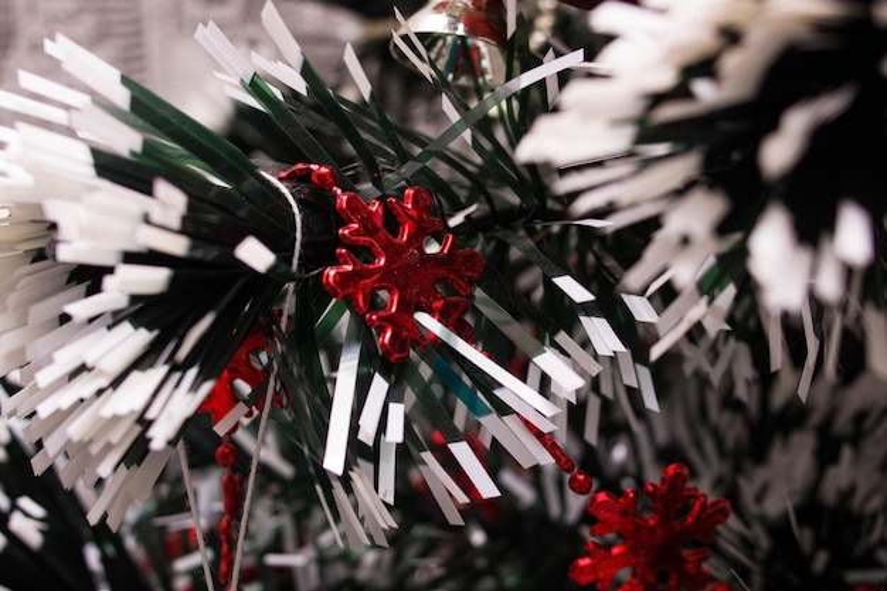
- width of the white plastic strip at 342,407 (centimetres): 0.3
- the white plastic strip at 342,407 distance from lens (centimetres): 20.0
